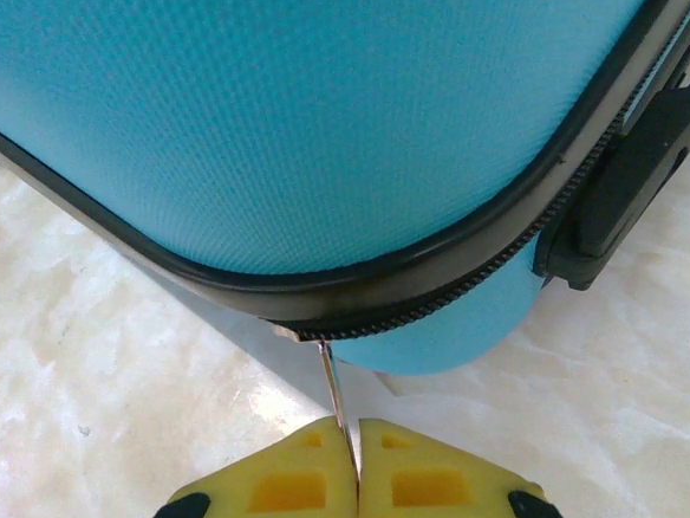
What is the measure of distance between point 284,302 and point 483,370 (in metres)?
0.120

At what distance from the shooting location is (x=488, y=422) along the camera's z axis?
0.523 ft

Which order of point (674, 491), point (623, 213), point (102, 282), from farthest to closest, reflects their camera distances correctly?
point (102, 282) → point (674, 491) → point (623, 213)

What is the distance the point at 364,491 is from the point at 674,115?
10.8 centimetres

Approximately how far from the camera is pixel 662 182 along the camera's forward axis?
0.115 m

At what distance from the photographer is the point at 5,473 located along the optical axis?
0.644ft

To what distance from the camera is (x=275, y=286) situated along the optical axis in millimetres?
70

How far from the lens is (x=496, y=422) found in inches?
6.25

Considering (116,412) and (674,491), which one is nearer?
(674,491)

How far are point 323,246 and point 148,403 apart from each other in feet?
0.545

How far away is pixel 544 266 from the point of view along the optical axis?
11.5 centimetres

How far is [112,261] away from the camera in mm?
250

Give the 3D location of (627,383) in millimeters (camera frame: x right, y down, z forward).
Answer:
(97, 43, 155)

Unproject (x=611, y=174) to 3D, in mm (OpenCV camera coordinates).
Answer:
(62, -20, 106)

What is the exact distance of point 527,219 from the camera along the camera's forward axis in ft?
0.250

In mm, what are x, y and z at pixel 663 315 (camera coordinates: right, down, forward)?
(115, 20, 164)

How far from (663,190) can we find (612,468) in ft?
0.382

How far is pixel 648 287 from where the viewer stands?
0.170 m

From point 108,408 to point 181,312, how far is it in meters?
0.051

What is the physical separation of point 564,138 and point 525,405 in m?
0.116

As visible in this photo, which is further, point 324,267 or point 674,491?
point 674,491

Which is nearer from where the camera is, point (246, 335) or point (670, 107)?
point (670, 107)

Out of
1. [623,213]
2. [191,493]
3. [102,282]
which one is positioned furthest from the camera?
[102,282]
